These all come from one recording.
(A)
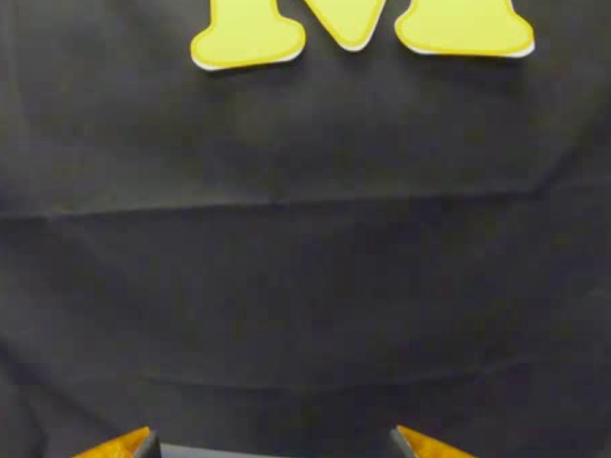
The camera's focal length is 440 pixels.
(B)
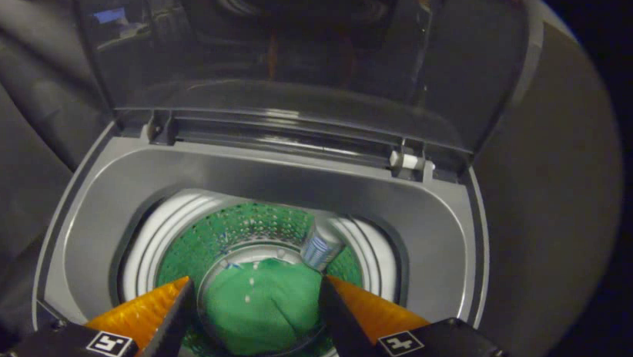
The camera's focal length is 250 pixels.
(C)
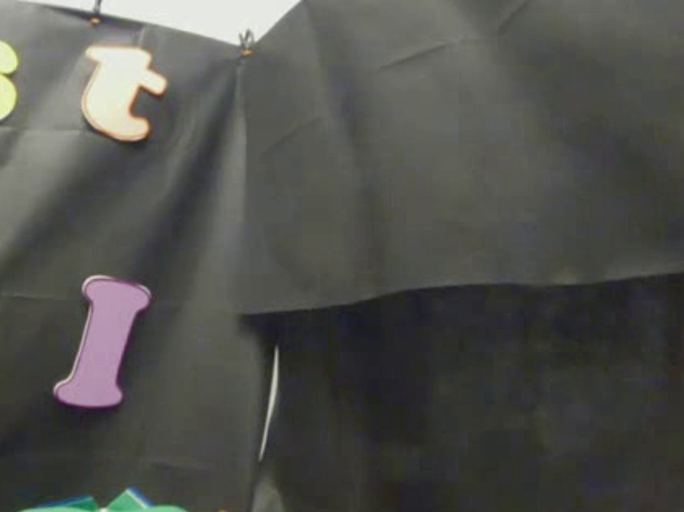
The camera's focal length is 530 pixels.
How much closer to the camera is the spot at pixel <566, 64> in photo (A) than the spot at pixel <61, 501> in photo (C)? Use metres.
0.419 m
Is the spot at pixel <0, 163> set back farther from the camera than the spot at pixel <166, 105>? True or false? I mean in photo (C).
False
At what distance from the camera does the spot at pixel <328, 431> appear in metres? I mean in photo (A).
0.625 m
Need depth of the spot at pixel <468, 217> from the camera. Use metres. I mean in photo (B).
0.185 m
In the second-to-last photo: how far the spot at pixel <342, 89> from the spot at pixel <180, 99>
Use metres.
0.150 m
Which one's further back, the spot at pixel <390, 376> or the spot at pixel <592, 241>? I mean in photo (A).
The spot at pixel <390, 376>
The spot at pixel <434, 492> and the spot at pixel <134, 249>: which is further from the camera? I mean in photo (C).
The spot at pixel <134, 249>
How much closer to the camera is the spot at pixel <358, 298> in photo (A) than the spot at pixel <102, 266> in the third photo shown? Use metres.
0.424 m
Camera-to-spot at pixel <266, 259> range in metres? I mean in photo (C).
1.041 m
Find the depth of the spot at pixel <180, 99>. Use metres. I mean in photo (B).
0.200 m
